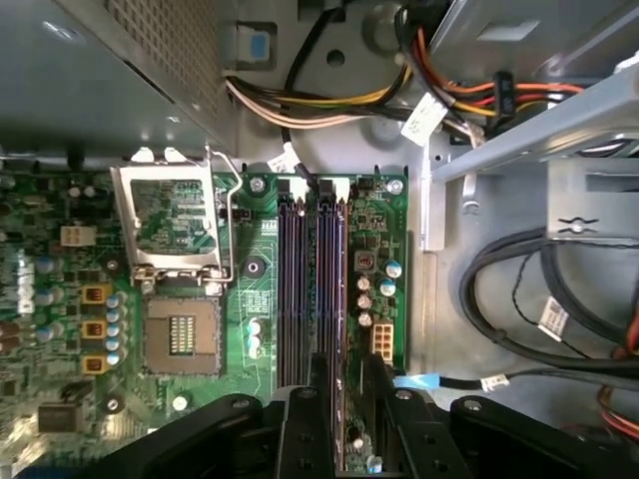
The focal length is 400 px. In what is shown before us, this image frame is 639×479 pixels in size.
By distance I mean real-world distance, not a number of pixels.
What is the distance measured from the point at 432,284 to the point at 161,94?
0.550ft

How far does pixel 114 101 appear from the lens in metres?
0.119

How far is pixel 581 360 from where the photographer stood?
0.647 feet

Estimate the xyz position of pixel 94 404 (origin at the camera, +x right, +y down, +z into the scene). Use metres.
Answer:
(-0.121, 0.086, 0.209)

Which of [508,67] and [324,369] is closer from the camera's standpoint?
[324,369]

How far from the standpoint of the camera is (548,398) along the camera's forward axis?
0.733ft

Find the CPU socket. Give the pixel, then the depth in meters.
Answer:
[182,334], 0.207 meters

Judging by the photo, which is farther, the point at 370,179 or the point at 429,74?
the point at 370,179

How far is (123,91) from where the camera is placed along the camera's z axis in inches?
4.36

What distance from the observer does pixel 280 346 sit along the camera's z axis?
0.664ft

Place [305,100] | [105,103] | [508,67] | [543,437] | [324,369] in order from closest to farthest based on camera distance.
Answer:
[543,437]
[105,103]
[324,369]
[508,67]
[305,100]

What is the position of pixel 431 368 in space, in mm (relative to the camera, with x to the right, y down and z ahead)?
(63, 71, 224)

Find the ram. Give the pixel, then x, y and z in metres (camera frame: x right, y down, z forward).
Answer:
(340, 289), at (0.010, 0.023, 0.195)

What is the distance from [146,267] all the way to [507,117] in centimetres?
19.0

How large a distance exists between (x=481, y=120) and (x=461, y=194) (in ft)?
0.148

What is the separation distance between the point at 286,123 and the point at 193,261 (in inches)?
3.35

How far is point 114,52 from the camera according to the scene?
3.42 inches

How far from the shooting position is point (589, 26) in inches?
5.69

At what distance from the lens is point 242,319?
0.208 metres
